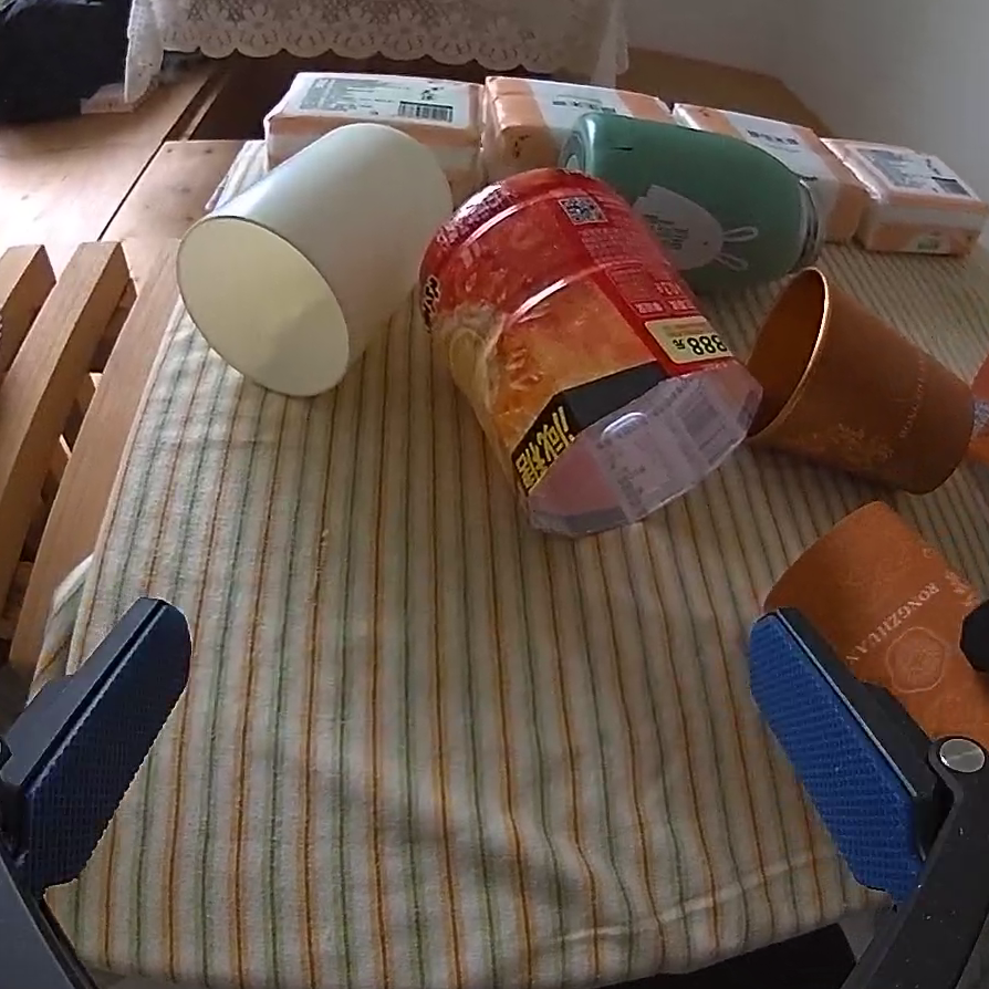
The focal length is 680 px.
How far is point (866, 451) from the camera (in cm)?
22.2
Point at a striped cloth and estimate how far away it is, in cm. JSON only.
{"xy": [413, 592], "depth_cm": 20.3}
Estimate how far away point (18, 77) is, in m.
0.98
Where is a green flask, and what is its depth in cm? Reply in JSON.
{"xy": [700, 202], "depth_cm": 27.0}
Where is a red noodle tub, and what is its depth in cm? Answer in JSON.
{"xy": [578, 337], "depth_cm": 17.9}
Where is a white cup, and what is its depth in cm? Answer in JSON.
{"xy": [311, 260], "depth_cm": 20.2}
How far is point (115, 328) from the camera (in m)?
0.33
